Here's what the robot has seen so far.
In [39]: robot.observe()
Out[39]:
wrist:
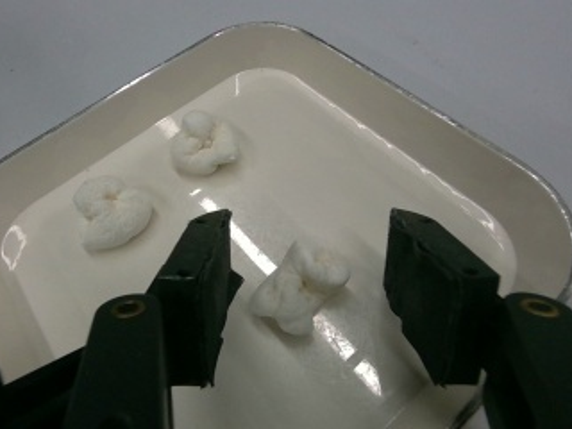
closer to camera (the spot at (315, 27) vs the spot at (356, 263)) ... The spot at (356, 263).
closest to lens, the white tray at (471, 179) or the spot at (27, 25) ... The white tray at (471, 179).
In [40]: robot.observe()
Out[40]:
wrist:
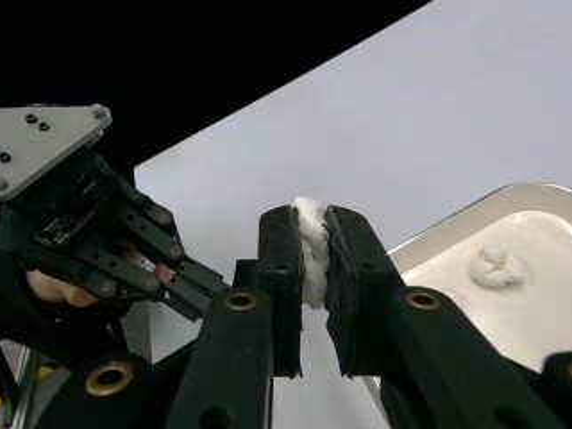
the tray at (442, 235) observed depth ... 24 centimetres.
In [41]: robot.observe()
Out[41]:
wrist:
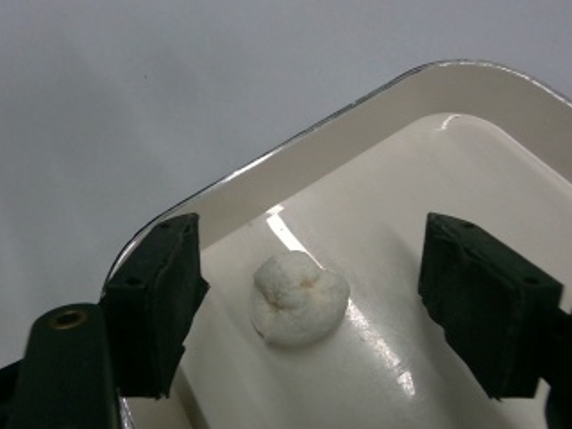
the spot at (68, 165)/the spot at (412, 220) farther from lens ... The spot at (68, 165).
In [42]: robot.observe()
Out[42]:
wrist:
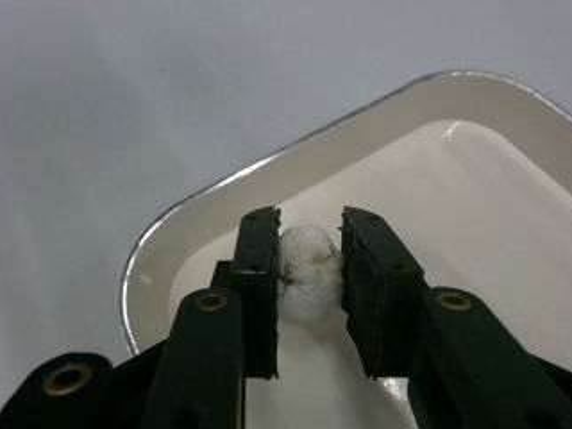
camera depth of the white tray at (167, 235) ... 11 centimetres.
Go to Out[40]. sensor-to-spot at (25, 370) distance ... 118 centimetres.
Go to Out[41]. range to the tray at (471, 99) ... 13 centimetres.
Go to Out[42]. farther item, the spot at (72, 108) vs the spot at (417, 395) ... The spot at (72, 108).
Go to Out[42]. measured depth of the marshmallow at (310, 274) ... 8 centimetres.
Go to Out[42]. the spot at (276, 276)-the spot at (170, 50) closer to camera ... The spot at (276, 276).
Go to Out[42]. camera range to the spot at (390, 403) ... 10 centimetres.
